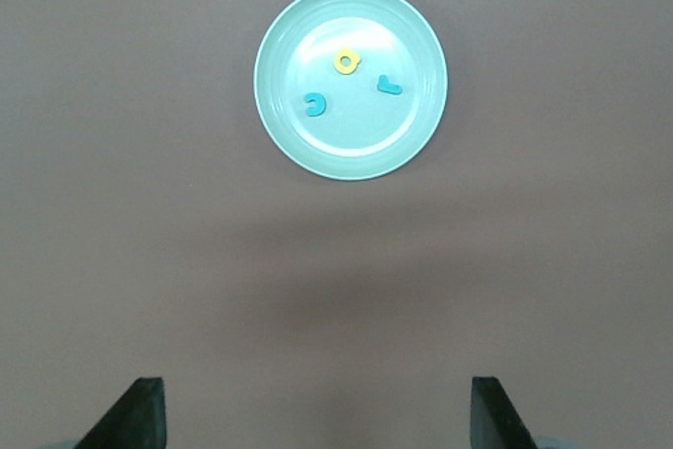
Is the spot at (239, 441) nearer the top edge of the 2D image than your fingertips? no
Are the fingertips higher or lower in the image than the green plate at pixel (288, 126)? lower
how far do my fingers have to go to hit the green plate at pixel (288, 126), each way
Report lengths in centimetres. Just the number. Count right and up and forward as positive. -6, 10, 40
